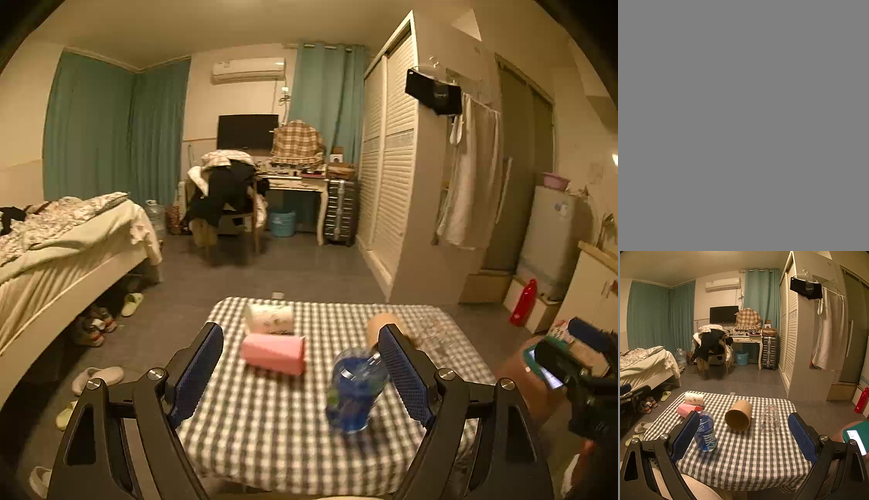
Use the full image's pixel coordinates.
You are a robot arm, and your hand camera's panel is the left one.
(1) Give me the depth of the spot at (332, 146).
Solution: 2508 mm
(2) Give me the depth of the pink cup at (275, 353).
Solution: 342 mm
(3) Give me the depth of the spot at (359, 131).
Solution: 2411 mm
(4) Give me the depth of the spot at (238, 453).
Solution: 216 mm
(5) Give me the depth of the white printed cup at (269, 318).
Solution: 417 mm
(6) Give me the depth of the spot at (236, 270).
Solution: 1865 mm
